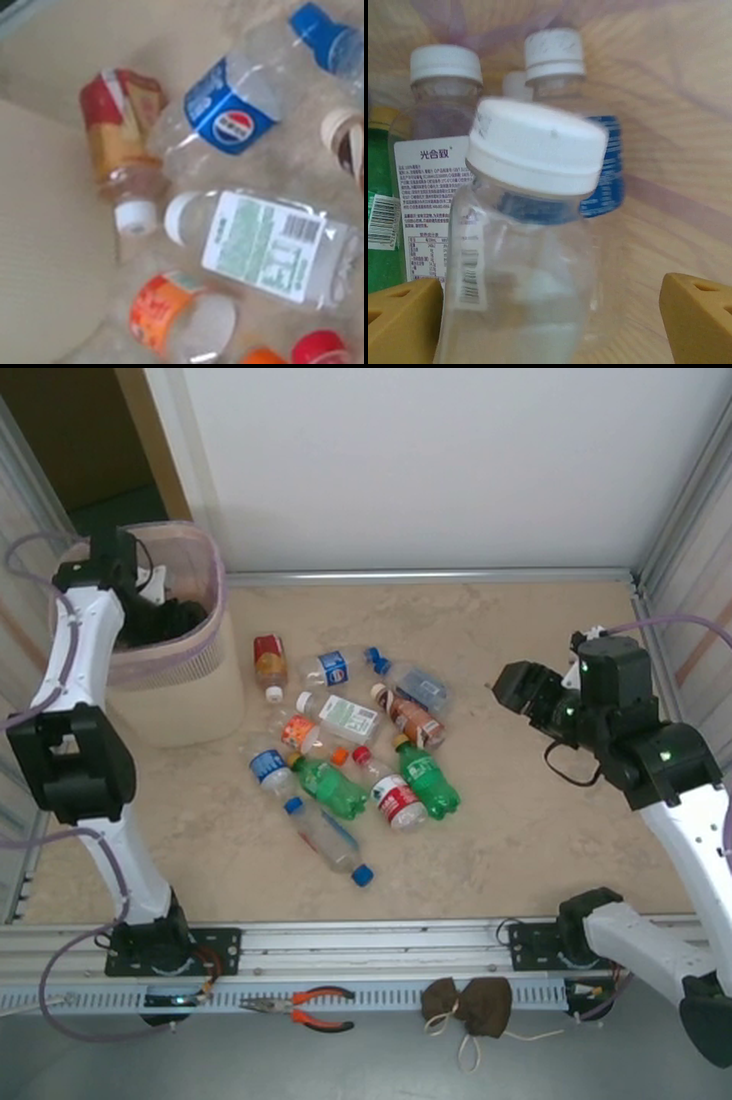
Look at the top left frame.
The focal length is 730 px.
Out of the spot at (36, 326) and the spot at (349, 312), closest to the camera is the spot at (349, 312).
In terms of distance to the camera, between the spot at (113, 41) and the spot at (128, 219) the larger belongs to the spot at (113, 41).
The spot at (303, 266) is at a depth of forty-two centimetres.
